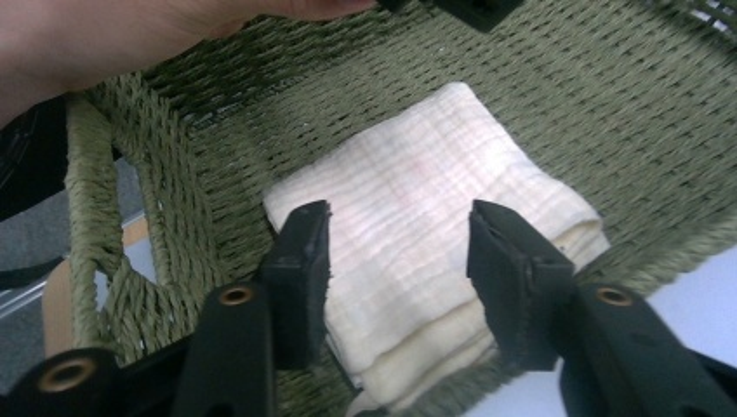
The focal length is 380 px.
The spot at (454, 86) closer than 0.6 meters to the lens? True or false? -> true
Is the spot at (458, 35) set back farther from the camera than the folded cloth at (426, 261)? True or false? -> true
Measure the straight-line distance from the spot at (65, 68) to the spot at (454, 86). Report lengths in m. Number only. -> 0.202
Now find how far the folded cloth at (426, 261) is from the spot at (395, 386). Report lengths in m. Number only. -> 0.061
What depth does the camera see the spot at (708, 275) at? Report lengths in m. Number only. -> 0.193
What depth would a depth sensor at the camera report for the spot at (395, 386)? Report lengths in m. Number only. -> 0.168
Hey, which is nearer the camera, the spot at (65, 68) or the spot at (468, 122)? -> spot at (65, 68)
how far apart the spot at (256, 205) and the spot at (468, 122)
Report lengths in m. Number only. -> 0.147
